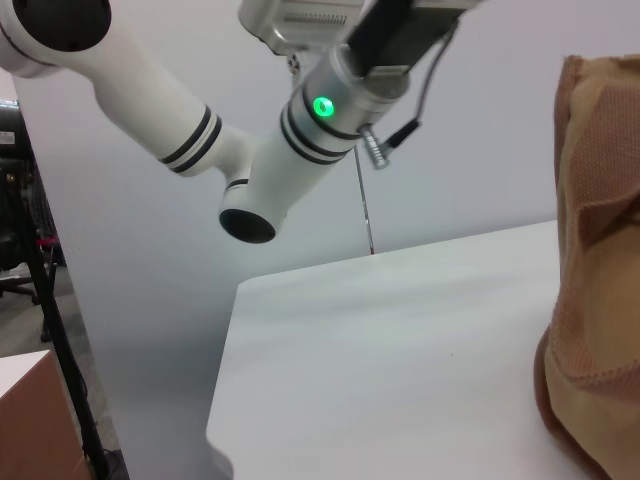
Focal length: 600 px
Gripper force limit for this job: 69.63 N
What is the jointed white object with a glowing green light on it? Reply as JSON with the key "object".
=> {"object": "robot arm"}
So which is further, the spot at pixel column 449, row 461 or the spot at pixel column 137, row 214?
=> the spot at pixel column 137, row 214
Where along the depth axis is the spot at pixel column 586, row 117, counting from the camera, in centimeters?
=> 36.7 cm
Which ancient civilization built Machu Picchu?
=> Machu Picchu was built by the Inca.
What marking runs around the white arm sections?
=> Dark parallel bands
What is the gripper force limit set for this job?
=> The gripper force limit is 69.63 N.
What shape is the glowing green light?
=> The green light is round, like a small ring.
